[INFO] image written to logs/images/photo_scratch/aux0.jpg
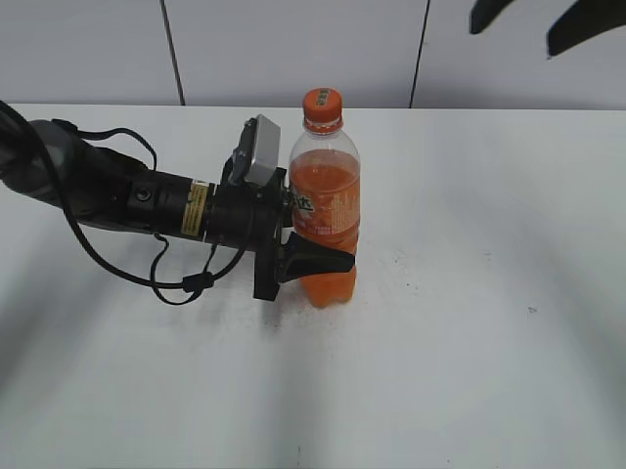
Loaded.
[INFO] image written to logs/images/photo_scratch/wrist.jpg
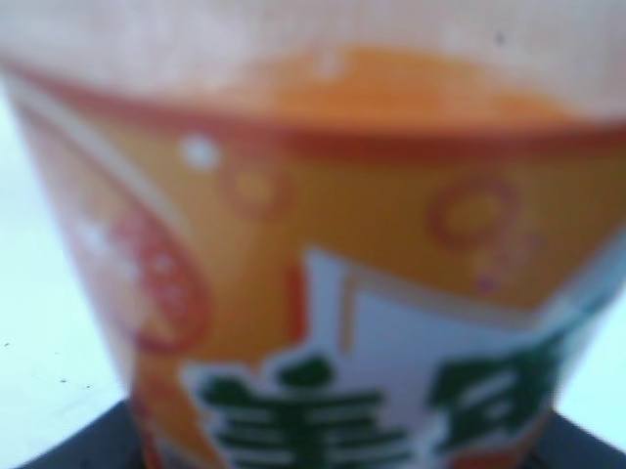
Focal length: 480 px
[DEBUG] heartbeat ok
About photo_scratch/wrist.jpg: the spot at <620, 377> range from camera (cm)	19.4
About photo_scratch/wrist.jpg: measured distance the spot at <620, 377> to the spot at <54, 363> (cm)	23.1
